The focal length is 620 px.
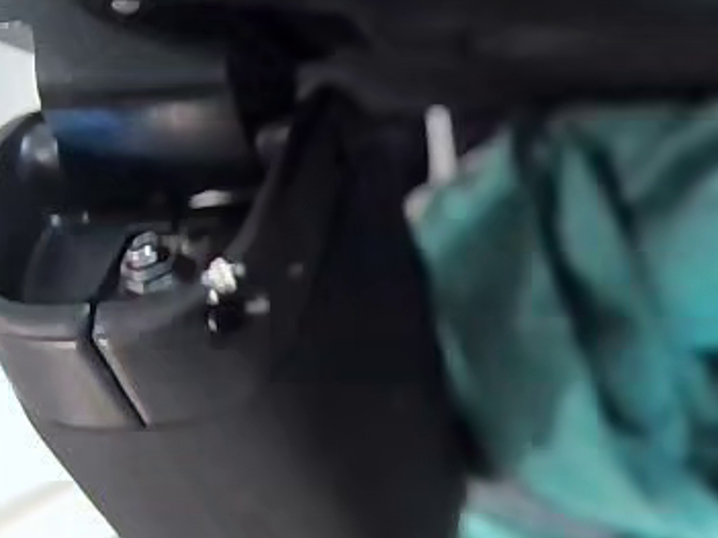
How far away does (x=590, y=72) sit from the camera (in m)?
0.069

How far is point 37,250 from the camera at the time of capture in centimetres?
6.8

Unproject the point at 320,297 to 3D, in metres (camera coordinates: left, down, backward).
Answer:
(0.004, 0.003, -0.063)

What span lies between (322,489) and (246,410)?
0.045 feet

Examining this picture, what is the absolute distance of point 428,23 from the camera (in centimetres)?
6.0

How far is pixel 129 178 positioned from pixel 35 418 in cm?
2.5

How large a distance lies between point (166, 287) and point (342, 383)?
0.78 inches

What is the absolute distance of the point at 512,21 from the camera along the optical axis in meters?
0.057

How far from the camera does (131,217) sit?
0.222ft

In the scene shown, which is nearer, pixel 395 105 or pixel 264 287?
pixel 264 287

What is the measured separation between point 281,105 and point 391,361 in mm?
31

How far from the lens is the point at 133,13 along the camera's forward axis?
0.062 metres

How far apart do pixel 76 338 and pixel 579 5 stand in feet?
0.175

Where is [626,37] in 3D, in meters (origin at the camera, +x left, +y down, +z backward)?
(-0.028, -0.024, -0.060)

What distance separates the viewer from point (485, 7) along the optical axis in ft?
0.179

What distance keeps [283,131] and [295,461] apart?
0.108 feet

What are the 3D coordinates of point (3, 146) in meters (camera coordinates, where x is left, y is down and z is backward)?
(0.035, -0.013, -0.069)

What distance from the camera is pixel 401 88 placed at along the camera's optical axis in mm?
75

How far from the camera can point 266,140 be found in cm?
6.2
